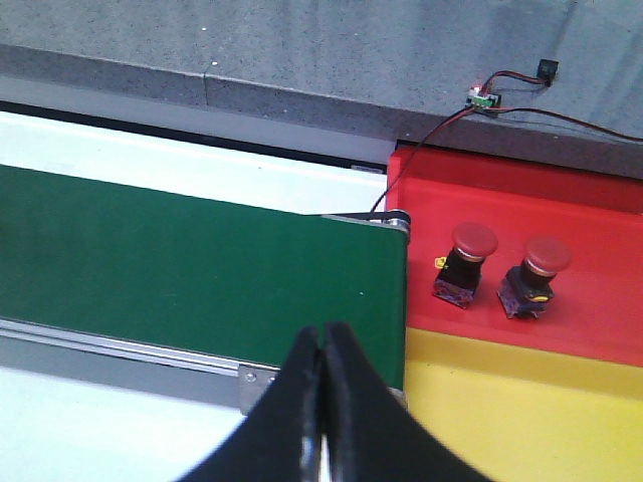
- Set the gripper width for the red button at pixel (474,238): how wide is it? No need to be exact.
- Around 4 cm across.
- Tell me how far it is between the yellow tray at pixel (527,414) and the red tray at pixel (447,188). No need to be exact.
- Best guess: 27 cm.
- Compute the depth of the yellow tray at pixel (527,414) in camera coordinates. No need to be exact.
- Depth: 39 cm.
